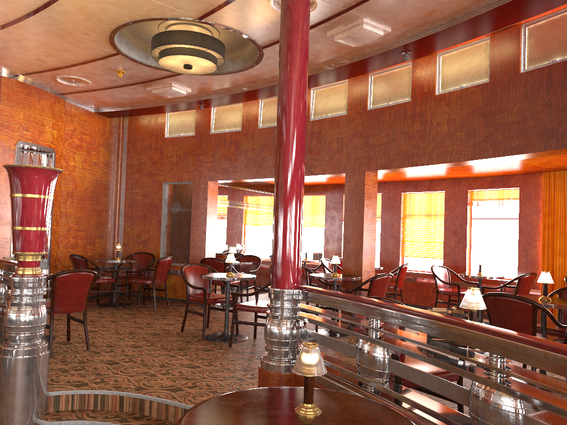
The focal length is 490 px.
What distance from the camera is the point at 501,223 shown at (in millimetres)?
7773

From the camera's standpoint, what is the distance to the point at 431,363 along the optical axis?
7.22 ft

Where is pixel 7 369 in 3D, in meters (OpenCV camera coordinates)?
(-1.87, 1.02, 3.32)

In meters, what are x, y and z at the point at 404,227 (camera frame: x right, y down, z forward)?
(2.23, 0.14, 9.03)

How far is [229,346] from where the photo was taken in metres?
5.19

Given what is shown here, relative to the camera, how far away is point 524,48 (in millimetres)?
4731

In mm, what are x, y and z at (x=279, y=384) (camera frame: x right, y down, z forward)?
(-27, 1066, 3171)

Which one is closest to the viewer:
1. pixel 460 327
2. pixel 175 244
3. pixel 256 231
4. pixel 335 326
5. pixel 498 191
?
pixel 460 327

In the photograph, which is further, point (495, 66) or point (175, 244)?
point (175, 244)

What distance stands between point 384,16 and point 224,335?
3706 mm

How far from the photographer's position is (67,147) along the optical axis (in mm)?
7699

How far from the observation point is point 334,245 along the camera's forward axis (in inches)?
389

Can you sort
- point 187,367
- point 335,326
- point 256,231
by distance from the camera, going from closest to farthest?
1. point 335,326
2. point 187,367
3. point 256,231

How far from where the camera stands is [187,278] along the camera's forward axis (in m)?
5.93

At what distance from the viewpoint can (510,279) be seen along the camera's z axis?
762cm

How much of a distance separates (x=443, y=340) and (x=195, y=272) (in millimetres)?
4112

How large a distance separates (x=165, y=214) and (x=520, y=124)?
5926mm

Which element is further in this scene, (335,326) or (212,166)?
(212,166)

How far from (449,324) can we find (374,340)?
559 mm

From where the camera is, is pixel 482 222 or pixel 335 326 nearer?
pixel 335 326

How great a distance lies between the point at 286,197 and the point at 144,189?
6090mm

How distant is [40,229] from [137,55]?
10.1 ft

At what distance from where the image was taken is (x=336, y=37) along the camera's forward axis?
15.8ft
